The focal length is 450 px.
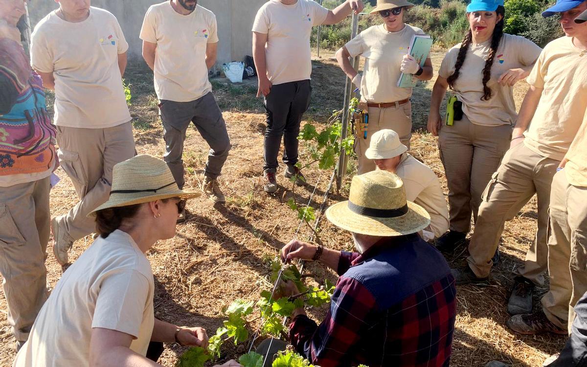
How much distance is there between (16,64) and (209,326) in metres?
2.06

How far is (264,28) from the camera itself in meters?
4.50

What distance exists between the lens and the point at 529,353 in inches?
118

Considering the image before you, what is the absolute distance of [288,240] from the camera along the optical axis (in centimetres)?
425

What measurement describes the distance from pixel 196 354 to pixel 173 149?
99.7 inches

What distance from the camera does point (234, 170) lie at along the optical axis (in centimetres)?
571

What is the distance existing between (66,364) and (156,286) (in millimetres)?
1952

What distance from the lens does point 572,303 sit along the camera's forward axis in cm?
278

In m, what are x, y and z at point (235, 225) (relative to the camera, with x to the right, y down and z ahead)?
(-0.58, 0.42, 4.47)

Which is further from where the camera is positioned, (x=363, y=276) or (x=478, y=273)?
(x=478, y=273)

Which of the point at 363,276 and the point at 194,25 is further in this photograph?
the point at 194,25

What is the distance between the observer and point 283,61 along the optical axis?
456 centimetres

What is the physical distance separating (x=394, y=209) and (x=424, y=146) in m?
5.06

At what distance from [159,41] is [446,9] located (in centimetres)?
2076

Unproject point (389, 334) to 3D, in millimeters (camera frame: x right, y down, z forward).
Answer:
(397, 623, 1844)

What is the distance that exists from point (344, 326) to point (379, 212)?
0.52m

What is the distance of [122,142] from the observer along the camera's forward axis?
355 cm

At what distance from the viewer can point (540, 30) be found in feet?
42.8

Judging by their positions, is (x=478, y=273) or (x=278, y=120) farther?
(x=278, y=120)

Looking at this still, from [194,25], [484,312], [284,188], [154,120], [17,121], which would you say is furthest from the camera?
[154,120]

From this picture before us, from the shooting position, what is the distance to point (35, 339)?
1.73 meters

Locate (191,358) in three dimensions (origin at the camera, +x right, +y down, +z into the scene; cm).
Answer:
(-47, 81, 206)

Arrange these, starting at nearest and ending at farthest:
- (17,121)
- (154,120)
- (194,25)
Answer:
(17,121), (194,25), (154,120)
